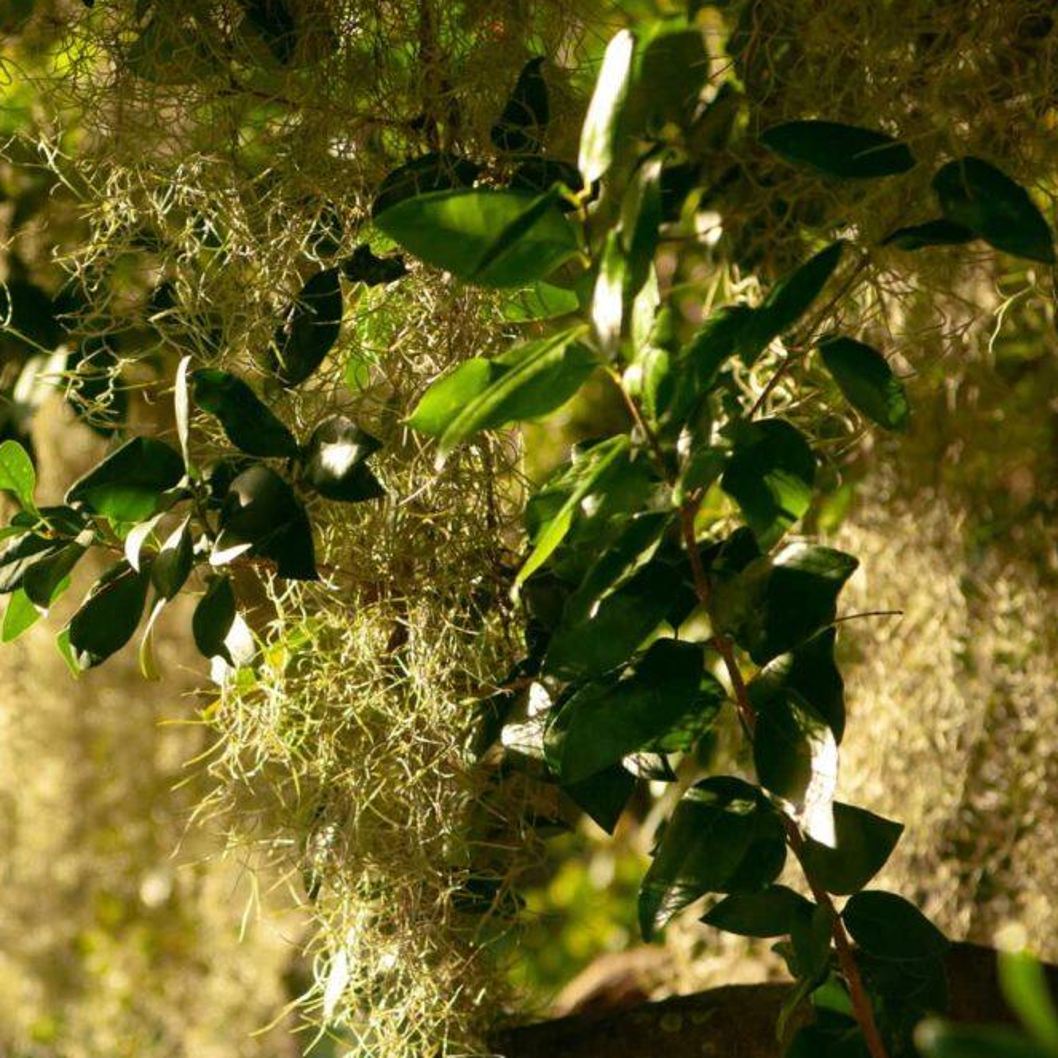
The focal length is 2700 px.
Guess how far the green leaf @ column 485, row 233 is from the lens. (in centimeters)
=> About 92.7 cm.
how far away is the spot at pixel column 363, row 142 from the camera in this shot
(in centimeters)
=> About 108.8 cm.
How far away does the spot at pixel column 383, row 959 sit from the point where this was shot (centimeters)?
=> About 109.9 cm.
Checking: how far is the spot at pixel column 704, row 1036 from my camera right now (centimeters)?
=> About 115.2 cm.
